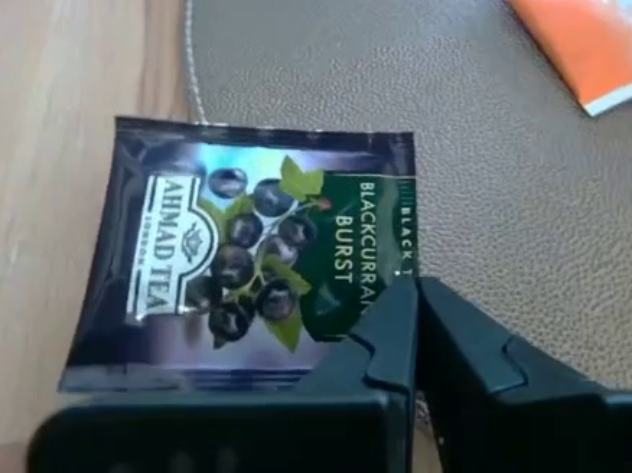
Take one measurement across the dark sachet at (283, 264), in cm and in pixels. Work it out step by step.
Physical span ≈ 7.2 cm
Edges: (95, 254), (415, 271)
Span in the image = √((415 − 95)² + (271 − 254)²) = 320 px
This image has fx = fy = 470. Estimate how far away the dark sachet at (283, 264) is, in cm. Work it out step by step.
Depth = focal length × physical span / span in the image = 470 × 7.2 / 320 = 10.6 cm
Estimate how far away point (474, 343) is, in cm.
7.1
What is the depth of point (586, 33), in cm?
13.4
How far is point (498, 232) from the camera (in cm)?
11.6
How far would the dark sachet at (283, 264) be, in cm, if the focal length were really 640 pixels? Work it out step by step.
Depth = focal length × physical span / span in the image = 640 × 7.2 / 320 = 14.4 cm
